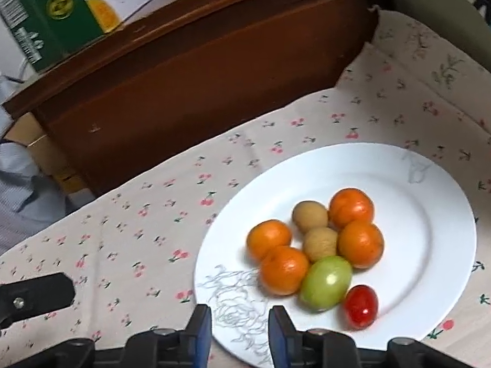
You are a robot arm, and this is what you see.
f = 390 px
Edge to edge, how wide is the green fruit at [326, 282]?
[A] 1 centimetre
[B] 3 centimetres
B
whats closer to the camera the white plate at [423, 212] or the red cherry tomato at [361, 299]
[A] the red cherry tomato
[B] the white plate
A
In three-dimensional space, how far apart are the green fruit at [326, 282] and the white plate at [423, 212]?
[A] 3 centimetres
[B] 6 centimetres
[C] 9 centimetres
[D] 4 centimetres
C
